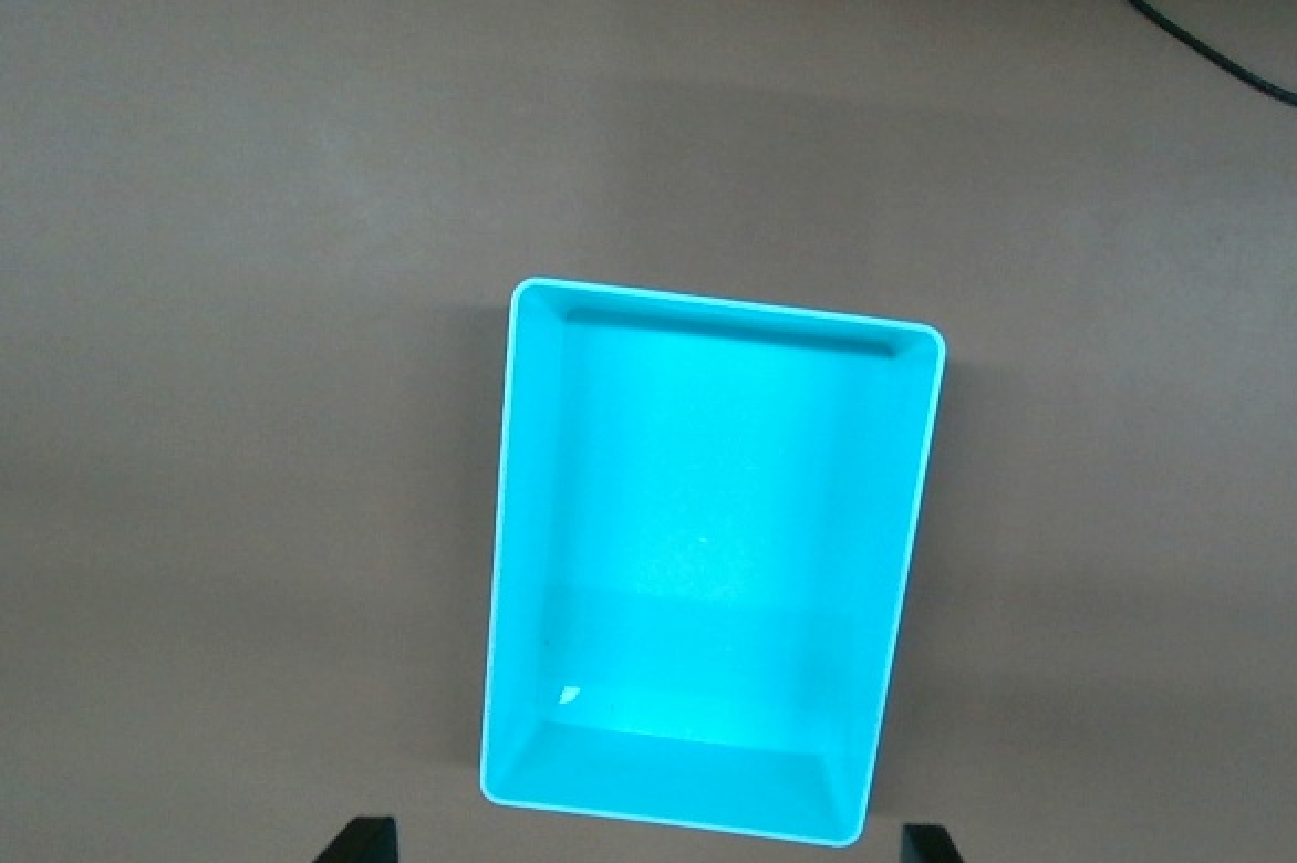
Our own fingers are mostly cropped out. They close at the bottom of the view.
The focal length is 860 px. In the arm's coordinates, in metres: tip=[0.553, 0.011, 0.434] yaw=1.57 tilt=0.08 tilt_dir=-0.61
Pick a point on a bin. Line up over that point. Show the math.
Bin: pixel (709, 563)
Spot straight below the gripper: (721, 501)
Offset right in the picture ≈ -0.009 m
Offset up in the picture ≈ -0.043 m
Picture right, in the arm's axes = (cos(yaw), sin(yaw)) = (cos(1.57), sin(1.57)) = (0.001, 1.000)
Picture up, in the arm's axes = (-sin(yaw), cos(yaw)) = (-1.000, 0.001)
Move = offset right × picture right + offset up × picture up = -0.009 × (0.001, 1.000) + (-0.043) × (-1.000, 0.001) = (0.043, -0.009) m
New position = tip + move = (0.553, 0.011) + (0.043, -0.009) = (0.596, 0.002) m
Length of the move = √(0.043² + (-0.009)²) = 0.044 m
Already lined up (within 0.02 m)? 0.044 ≥ 0.02, so no
